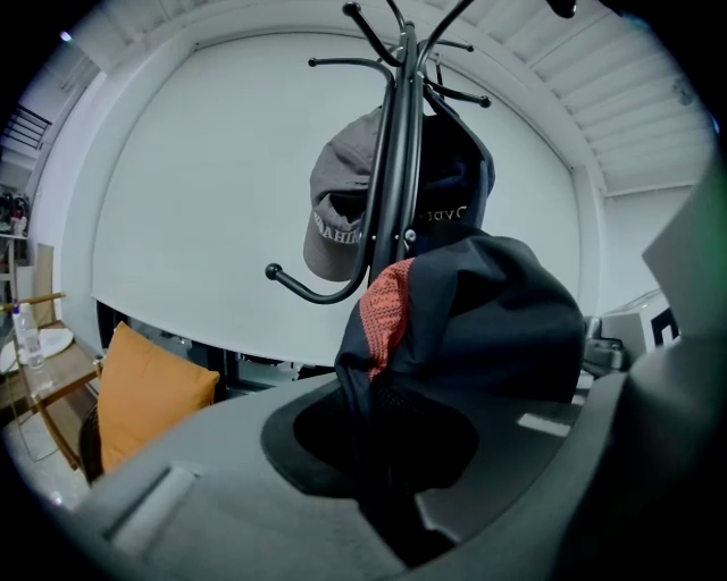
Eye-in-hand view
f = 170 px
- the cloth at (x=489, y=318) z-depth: 0.091m.
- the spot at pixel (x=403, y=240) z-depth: 0.146m.
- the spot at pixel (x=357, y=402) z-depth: 0.088m.
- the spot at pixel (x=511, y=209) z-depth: 0.668m.
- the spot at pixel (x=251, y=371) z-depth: 0.854m.
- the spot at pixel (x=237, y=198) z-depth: 0.452m.
